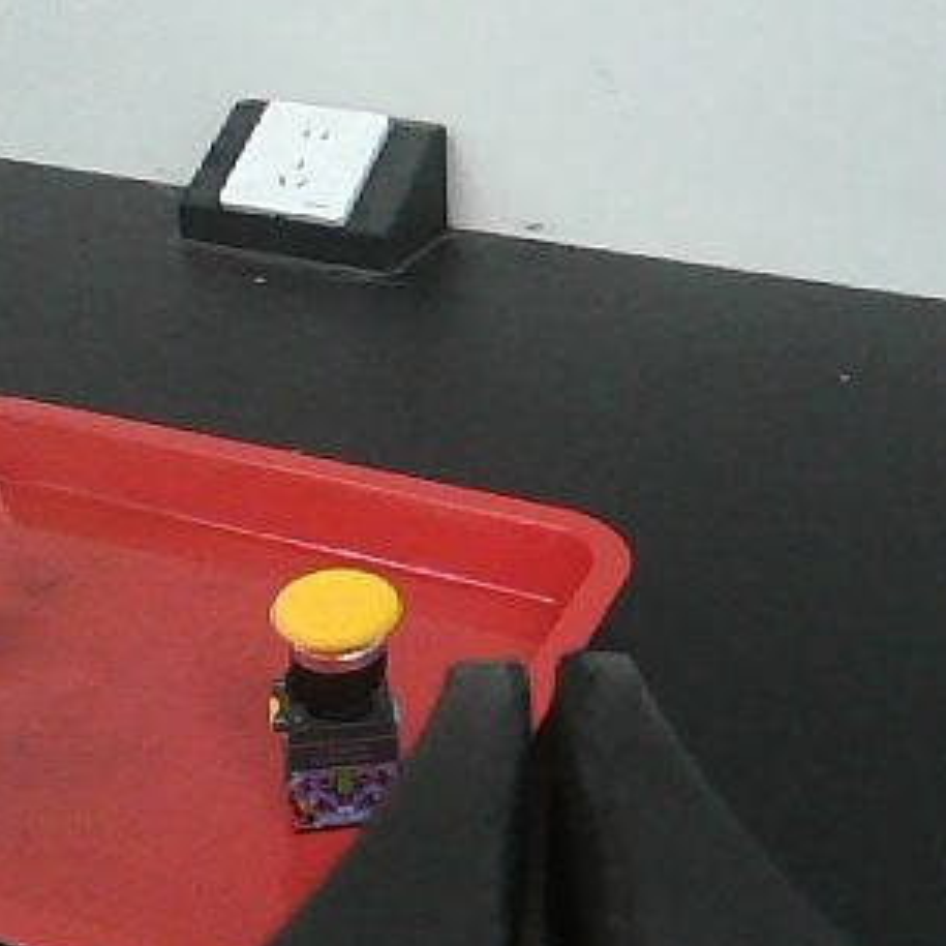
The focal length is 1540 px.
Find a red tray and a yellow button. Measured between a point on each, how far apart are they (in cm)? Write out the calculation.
Red tray: pixel (66, 786), depth ≈ 50.1 cm
Yellow button: pixel (336, 609), depth ≈ 46.2 cm
Difference across the image ≈ 11.1 cm
Depth difference = 50.1 - 46.2 = 3.9 cm
Distance = √(difference across the image² + depth difference²) = √(11.1² + 3.9²) = 11.8 cm
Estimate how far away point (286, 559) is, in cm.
62.7
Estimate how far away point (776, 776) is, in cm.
51.6
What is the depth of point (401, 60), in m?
0.960
